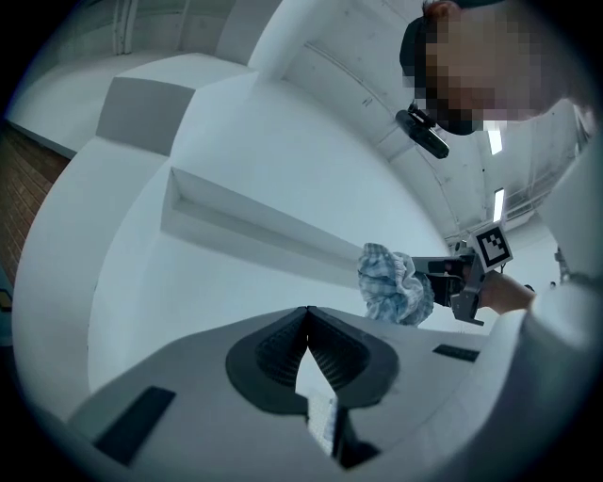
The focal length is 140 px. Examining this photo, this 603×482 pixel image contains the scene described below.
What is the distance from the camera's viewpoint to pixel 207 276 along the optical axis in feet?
1.324

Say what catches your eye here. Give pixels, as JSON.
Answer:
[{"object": "checked cloth", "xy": [394, 284]}]

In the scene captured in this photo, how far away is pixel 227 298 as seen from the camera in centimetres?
41.3

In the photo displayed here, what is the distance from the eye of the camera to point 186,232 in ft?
1.320

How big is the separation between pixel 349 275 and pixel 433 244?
195.2 cm

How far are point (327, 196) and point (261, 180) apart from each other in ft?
0.935

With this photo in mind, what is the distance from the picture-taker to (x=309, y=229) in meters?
0.513

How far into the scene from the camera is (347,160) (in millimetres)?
851

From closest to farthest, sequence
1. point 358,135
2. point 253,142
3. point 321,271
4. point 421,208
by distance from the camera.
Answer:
point 253,142 → point 321,271 → point 358,135 → point 421,208

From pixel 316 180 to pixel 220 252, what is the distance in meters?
0.477

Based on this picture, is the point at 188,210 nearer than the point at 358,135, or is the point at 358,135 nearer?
the point at 188,210

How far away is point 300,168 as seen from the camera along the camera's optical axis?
557mm

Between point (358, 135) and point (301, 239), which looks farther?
point (358, 135)

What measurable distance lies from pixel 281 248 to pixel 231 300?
0.897 ft

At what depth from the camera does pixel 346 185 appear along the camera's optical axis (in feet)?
2.343

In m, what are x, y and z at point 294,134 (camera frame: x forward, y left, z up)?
(0.637, 0.047, 0.556)

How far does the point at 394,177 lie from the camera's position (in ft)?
4.712

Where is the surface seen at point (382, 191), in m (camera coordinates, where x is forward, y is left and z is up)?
(1.007, -0.619, 0.390)
